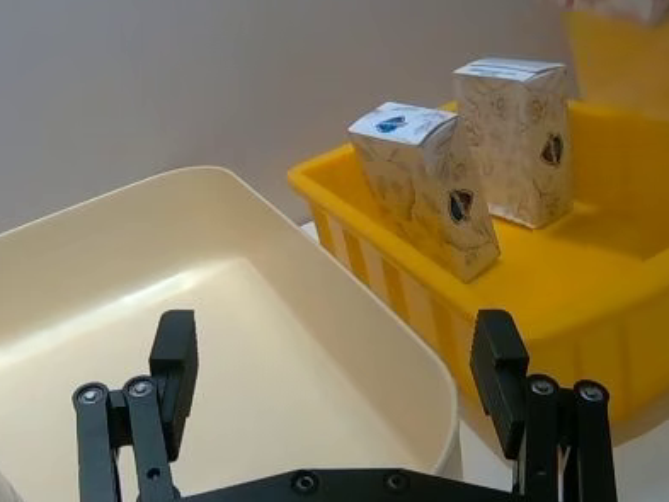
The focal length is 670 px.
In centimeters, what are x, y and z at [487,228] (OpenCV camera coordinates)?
(8.8, -1.3, 39.0)

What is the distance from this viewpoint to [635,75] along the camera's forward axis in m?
0.468

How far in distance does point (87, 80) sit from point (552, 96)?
295mm

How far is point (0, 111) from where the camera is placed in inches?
16.33

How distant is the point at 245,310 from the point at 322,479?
31.0 cm

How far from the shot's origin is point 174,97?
45.7 cm

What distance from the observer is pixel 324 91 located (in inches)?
19.72

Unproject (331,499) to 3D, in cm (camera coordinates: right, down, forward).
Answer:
(-0.1, 4.5, 12.5)

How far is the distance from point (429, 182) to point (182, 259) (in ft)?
0.691

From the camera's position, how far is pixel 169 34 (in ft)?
1.442

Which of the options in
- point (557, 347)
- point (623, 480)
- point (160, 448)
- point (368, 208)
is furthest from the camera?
point (368, 208)

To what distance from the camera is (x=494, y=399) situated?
0.168 metres

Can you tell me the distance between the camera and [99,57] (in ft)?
1.401

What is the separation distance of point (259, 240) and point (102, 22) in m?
0.174

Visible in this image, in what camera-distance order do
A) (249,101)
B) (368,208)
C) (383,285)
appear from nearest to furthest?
(383,285)
(368,208)
(249,101)

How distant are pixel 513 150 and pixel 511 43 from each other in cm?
18.5

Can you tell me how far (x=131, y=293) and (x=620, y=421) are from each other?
32.6 centimetres

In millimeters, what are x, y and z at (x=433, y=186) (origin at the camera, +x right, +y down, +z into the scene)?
(52, -35, 356)

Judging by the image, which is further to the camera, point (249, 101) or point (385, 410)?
point (249, 101)

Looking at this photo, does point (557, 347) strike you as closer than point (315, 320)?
Yes

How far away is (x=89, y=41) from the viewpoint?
0.420 m

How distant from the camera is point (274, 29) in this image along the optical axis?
468mm

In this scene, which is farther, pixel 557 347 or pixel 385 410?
pixel 385 410
